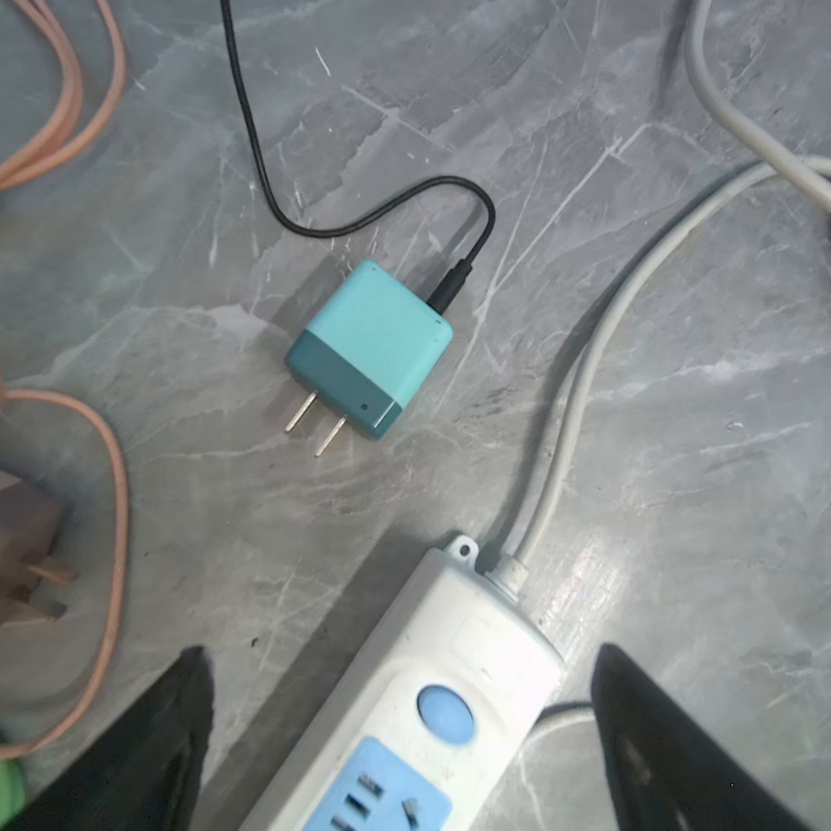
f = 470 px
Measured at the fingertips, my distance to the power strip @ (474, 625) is 2 inches.
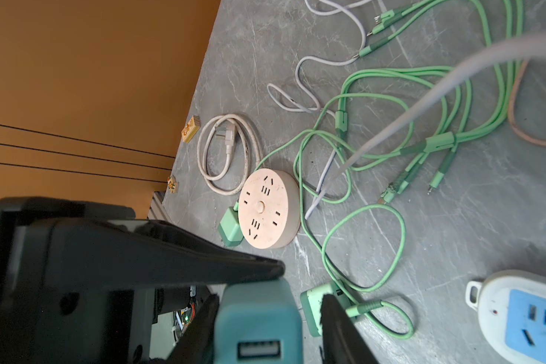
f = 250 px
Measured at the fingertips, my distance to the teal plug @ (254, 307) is 1 inch.
